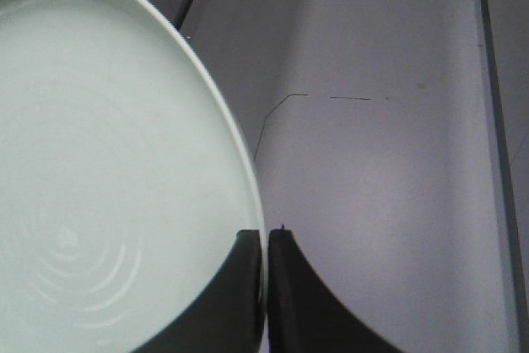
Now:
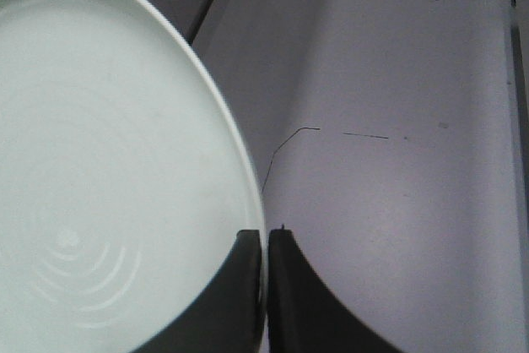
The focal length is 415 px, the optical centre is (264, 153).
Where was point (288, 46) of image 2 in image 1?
[274, 23]
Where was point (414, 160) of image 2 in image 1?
[396, 118]
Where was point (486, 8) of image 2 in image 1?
out of view
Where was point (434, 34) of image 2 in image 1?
[410, 6]
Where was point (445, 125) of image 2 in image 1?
[423, 85]
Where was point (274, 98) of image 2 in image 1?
[263, 70]
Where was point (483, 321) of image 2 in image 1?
[462, 250]
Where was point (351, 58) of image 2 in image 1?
[334, 31]
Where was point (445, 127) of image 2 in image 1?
[423, 87]
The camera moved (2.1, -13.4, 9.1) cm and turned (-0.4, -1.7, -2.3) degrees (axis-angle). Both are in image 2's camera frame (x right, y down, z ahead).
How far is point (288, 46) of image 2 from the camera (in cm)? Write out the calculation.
In image 1: (274, 23)
Lens distortion: small
Corrected for the turn = (274, 23) rotated by (0.4, 1.7, 2.3) degrees = (292, 20)
Disparity in y = 20 − 46 = -26 px
Pixels from centre = 20 − 153 = -133 px
Depth = (focal length × move down − pixels from centre × move ahead) ÷ disparity = (415 × (-13.4) − (-133) × 9.1) ÷ (-26) = (-5561 − (-1210.3)) ÷ (-26) = -4350.7 ÷ (-26) = 167.3 cm
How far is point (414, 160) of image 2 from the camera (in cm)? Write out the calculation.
In image 1: (396, 118)
Lens distortion: small
Corrected for the turn = (396, 118) rotated by (0.4, 1.7, 2.3) degrees = (411, 120)
Disparity in y = 120 − 160 = -40 px
Pixels from centre = 120 − 153 = -33 px
Depth = (focal length × move down − pixels from centre × move ahead) ÷ disparity = (415 × (-13.4) − (-33) × 9.1) ÷ (-40) = (-5561 − (-300.3)) ÷ (-40) = -5260.7 ÷ (-40) = 131.5 cm
